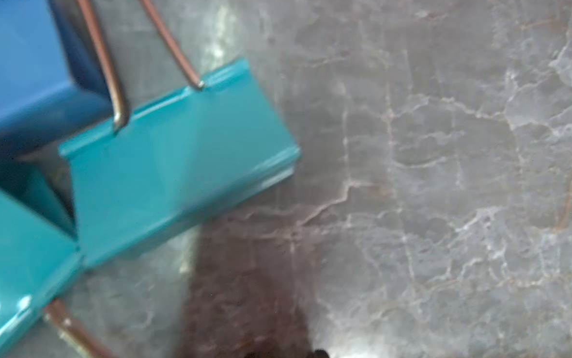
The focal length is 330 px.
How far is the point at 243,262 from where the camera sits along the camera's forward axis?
0.315ft

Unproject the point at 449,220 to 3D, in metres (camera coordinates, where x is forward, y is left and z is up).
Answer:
(0.106, -0.053, -0.013)

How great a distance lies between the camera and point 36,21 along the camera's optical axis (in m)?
0.069

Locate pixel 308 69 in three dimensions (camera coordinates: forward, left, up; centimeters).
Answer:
(9.7, -0.7, 3.0)

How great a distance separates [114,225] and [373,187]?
0.072 metres

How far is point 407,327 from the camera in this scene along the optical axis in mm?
105

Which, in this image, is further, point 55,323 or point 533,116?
point 533,116

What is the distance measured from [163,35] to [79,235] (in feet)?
0.174

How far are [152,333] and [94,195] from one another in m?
0.042

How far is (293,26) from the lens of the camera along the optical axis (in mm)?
96

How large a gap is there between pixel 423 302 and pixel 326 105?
2.64 inches

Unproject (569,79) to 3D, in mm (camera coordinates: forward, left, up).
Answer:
(111, -96, 32)

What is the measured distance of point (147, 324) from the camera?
92mm

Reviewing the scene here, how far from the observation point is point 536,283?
11.2 cm

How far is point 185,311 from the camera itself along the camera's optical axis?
0.308 ft

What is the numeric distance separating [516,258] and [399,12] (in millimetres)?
86

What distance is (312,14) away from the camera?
0.096 m

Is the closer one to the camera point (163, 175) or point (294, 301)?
point (163, 175)

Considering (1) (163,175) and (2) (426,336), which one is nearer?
(1) (163,175)

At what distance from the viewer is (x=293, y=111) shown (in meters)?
0.097

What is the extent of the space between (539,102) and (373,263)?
0.076 m
